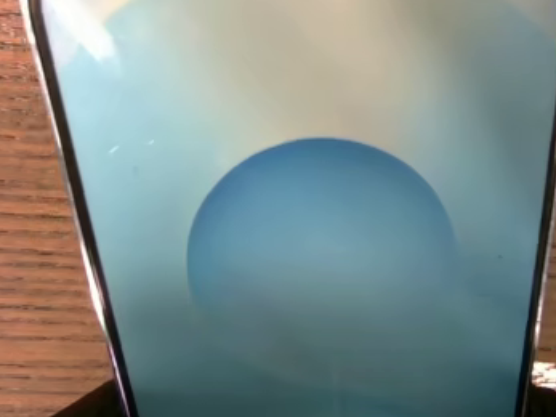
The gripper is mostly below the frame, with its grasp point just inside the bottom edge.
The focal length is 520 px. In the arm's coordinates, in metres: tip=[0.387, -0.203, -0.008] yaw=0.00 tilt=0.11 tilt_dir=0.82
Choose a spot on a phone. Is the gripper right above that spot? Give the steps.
Phone: at (310, 87)
Going straight down, the gripper lands at: (329, 410)
Error right in the image ≈ -0.003 m
Error up in the image ≈ 0.059 m
Image right, in the arm's axes = (cos(yaw), sin(yaw)) = (cos(0.00), sin(0.00)) = (1.000, 0.000)
Image up, in the arm's axes = (-sin(yaw), cos(yaw)) = (0.000, 1.000)
Move = error right × image right + error up × image up = -0.003 × (1.000, 0.000) + 0.059 × (0.000, 1.000) = (-0.003, 0.059) m
Target = tip + move = (0.387, -0.203) + (-0.003, 0.059) = (0.384, -0.144) m
Length of the move = √((-0.003)² + 0.059²) = 0.059 m
Lined up (within 0.02 m)? 0.059 ≥ 0.02, so no
